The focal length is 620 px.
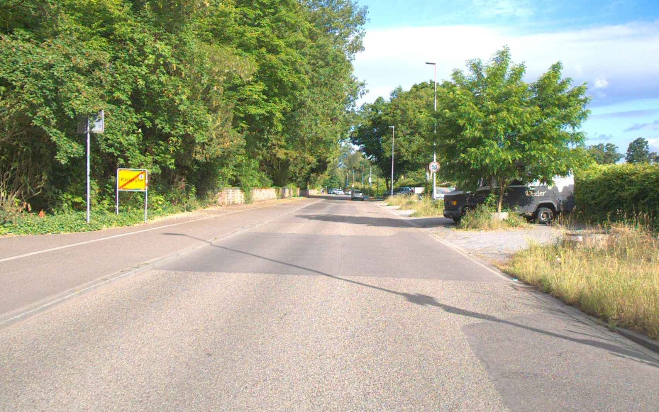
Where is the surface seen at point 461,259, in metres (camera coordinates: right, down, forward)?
(2.90, 1.11, 13.56)

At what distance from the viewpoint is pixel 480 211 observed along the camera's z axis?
23.4m

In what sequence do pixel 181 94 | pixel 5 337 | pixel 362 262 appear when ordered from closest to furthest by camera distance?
pixel 5 337
pixel 362 262
pixel 181 94

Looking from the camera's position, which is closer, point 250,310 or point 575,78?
point 250,310

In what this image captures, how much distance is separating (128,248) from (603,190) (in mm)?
19513

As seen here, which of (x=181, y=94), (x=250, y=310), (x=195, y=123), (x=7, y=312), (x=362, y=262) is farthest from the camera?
(x=195, y=123)

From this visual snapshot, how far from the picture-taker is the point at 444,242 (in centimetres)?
1763

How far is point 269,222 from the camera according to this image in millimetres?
25196

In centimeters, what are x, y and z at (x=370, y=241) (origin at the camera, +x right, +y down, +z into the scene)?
(113, 93, 1698)

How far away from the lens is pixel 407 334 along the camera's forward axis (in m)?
6.48

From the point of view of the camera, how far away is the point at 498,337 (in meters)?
6.47

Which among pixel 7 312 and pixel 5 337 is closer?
pixel 5 337

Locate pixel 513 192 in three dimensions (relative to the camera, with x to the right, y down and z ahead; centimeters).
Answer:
(756, -51, 2540)

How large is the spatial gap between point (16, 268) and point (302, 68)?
30560 millimetres

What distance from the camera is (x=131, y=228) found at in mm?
18405

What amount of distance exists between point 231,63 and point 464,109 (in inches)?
424

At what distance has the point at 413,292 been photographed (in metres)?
9.09

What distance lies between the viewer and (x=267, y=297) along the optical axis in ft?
27.7

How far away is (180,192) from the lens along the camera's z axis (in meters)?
29.5

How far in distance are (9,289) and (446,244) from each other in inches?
453

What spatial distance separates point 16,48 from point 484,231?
14.6 metres

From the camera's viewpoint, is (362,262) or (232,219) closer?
(362,262)

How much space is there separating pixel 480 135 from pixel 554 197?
5.96 metres
